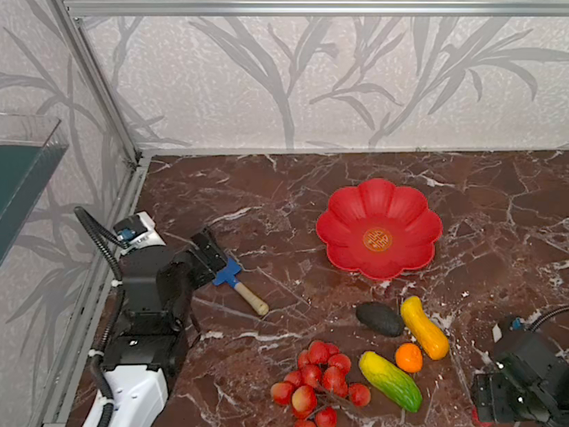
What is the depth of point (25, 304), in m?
0.89
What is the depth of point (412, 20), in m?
1.02
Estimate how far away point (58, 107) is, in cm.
98.7
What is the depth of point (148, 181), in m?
1.19
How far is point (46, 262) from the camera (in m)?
0.95
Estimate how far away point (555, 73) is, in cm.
112.3
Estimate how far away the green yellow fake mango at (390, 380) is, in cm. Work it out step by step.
Physical size ≈ 12.8 cm
Edges: (359, 355), (420, 404)
Apparent size = √((420 - 359)² + (404 - 355)²) = 78 px
Focal length ≈ 510 px
Depth = focal length · physical size / apparent size = 510 · 12.8 / 78 = 83.7 cm
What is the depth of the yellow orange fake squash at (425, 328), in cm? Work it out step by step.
Physical size ≈ 12.4 cm
Edges: (405, 298), (445, 357)
Apparent size = √((445 - 405)² + (357 - 298)²) = 71 px
Depth = focal length · physical size / apparent size = 510 · 12.4 / 71 = 89.1 cm
